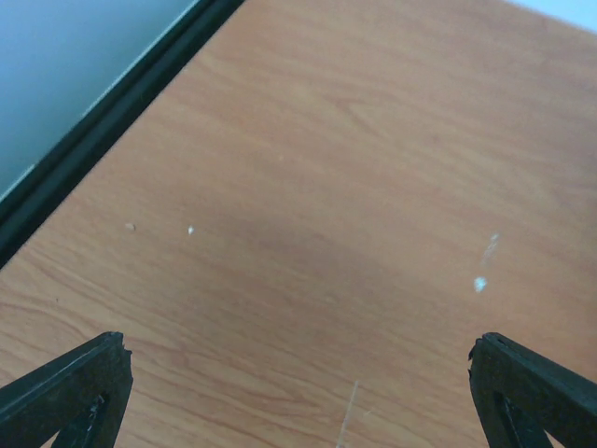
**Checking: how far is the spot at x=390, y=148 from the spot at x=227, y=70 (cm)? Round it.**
13cm

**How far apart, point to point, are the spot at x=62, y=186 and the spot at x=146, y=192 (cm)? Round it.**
6cm

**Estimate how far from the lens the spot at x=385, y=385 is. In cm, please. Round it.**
17cm

